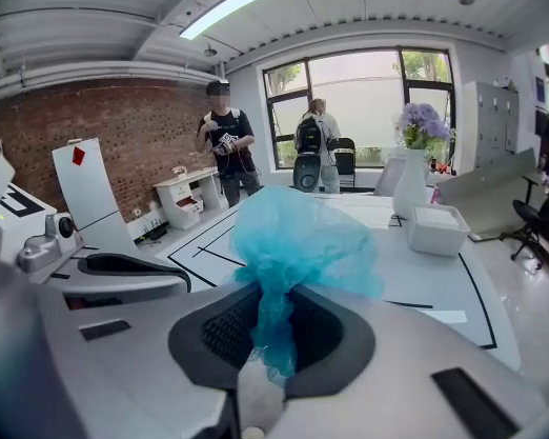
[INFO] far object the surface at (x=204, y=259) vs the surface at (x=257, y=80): the surface at (x=257, y=80)
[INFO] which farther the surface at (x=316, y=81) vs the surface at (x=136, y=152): the surface at (x=316, y=81)
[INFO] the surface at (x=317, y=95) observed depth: 2.4 m
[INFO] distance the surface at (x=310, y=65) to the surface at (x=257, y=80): 1.1 m
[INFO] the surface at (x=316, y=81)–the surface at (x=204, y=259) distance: 3.4 m
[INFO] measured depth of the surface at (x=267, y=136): 3.0 m
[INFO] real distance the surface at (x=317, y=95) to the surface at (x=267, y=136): 1.3 m
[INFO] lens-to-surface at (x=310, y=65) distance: 2.1 m
